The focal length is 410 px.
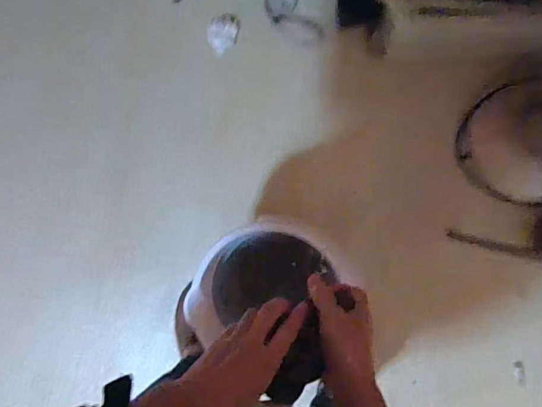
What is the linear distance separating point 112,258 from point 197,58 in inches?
21.67

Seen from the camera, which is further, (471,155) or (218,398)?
(471,155)

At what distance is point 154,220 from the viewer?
3.519 feet

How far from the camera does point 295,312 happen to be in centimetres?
43.9

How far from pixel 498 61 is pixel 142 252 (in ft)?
3.07

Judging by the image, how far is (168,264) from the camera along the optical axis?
1099 millimetres

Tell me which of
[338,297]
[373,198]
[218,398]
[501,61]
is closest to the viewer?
[218,398]

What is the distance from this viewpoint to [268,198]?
1.03m

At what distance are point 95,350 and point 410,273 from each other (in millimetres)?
800

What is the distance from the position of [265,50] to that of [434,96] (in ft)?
1.31

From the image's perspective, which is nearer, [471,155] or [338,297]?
[338,297]

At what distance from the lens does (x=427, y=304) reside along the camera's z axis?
984 millimetres

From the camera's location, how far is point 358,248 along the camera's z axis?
3.366 ft

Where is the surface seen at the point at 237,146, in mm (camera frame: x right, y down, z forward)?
(-86, -145, 1041)

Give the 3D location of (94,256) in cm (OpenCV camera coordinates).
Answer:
(-44.5, 13.1, 105.9)

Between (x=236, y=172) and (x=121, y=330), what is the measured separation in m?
0.50

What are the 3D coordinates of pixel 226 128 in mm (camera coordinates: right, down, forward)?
(-114, -192, 1035)

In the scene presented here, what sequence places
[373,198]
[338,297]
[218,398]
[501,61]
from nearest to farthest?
1. [218,398]
2. [338,297]
3. [501,61]
4. [373,198]

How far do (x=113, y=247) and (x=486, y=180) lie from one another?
0.91 meters

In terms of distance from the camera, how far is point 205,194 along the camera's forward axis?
3.511 ft

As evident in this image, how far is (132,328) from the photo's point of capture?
3.562ft

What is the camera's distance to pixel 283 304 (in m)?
0.44

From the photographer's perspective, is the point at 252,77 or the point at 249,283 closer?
the point at 249,283
